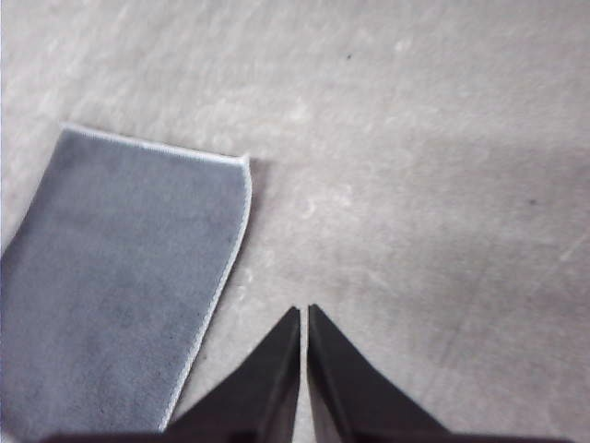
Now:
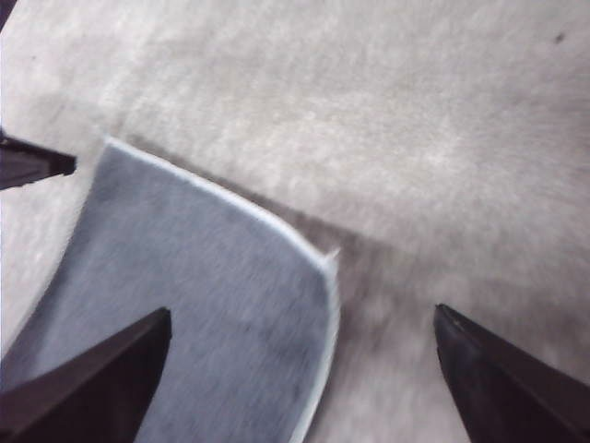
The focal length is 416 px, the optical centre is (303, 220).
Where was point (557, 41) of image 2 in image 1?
[345, 59]
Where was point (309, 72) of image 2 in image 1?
[219, 77]
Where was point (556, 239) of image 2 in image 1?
[347, 142]
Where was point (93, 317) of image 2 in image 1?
[62, 247]
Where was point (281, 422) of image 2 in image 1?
[221, 257]
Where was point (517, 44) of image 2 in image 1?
[329, 61]
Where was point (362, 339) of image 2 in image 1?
[264, 205]
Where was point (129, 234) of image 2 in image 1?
[88, 189]
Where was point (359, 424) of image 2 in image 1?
[265, 242]
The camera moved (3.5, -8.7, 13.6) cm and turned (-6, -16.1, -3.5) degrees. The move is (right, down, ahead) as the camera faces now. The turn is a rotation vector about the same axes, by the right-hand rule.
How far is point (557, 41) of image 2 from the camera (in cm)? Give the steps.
In image 1: (345, 59)
Lens distortion: small
Without the rotation = (345, 59) rotated by (6, 16.1, 3.5) degrees = (488, -2)
Parallax in x = 488 − 557 = -69 px
Pixels from centre = 488 − 303 = 185 px
Depth = (focal length × move right − pixels from centre × move ahead) ÷ parallax = (416 × 3.5 − 185 × 13.6) ÷ (-69) = (1456 − 2516) ÷ (-69) = -1060 ÷ (-69) = 15.4 cm
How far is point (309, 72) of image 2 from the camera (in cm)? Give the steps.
In image 1: (219, 77)
Lens distortion: small
Without the rotation = (219, 77) rotated by (6, 16.1, 3.5) degrees = (347, 27)
Parallax in y = 27 − 72 = -45 px
Pixels from centre = 27 − 220 = -193 px
Depth = (focal length × move down − pixels from centre × move ahead) ÷ parallax = (416 × (-8.7) − (-193) × 13.6) ÷ (-45) = (-3619.2 − (-2624.8)) ÷ (-45) = -994.4 ÷ (-45) = 22.1 cm
